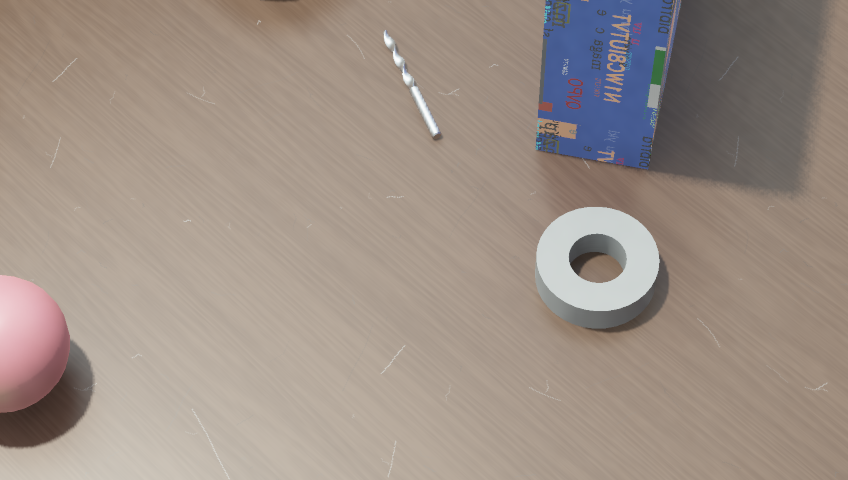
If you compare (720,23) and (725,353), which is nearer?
(725,353)

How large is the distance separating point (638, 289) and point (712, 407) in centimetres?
7.6

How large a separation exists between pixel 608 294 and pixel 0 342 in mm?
326

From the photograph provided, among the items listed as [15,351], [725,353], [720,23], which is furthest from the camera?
[720,23]

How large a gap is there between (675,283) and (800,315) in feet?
0.232

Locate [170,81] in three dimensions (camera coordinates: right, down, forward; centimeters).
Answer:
(-15.1, -9.4, 124.2)

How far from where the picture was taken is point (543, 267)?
3.768ft

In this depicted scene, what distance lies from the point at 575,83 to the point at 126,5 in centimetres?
29.7

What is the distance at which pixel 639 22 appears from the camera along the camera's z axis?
1095mm

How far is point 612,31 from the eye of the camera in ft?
3.630

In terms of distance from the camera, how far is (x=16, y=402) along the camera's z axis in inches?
42.84

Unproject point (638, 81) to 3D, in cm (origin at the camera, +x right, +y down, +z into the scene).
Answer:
(11.7, -8.6, 113.8)

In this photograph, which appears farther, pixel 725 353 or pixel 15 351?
pixel 725 353

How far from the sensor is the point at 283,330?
3.774 feet

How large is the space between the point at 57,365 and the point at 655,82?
0.354 meters

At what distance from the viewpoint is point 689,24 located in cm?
126.2

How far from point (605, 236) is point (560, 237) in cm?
2.5

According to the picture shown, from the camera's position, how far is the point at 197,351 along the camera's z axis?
3.752 feet

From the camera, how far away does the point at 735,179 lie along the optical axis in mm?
1202

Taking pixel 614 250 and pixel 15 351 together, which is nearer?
pixel 15 351

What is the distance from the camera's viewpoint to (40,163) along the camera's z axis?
3.973 feet

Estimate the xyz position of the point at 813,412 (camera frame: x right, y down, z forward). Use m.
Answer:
(0.209, 0.093, 1.121)

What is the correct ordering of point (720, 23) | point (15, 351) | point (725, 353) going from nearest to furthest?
1. point (15, 351)
2. point (725, 353)
3. point (720, 23)
